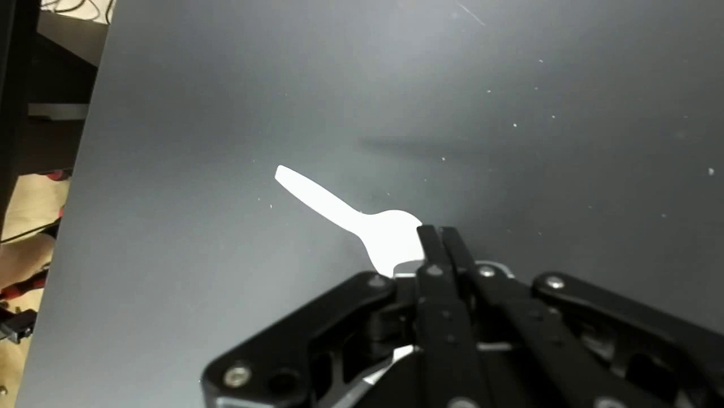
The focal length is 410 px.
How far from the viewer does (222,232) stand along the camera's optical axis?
39.8cm

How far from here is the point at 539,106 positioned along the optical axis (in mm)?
298

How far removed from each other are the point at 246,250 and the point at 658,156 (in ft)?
1.116

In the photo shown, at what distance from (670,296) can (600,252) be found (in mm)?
55

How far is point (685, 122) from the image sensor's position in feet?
0.905

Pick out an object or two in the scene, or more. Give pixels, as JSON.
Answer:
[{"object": "spoon", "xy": [391, 238]}]

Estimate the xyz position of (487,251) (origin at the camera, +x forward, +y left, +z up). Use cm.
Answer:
(32.9, -9.7, -3.6)

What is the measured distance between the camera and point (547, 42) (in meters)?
0.289

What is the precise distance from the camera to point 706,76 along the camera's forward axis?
268mm

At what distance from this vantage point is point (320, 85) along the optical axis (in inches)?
13.35

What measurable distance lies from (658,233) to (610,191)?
43 mm

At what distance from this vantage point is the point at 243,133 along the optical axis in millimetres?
368

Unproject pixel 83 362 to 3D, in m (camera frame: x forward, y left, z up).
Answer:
(0.499, 0.337, -0.188)

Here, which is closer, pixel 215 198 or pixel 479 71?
pixel 479 71

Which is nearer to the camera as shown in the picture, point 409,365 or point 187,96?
point 409,365

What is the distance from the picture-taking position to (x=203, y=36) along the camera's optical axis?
1.176 feet

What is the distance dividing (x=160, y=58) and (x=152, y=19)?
0.107 feet

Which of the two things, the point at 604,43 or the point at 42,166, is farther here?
the point at 42,166
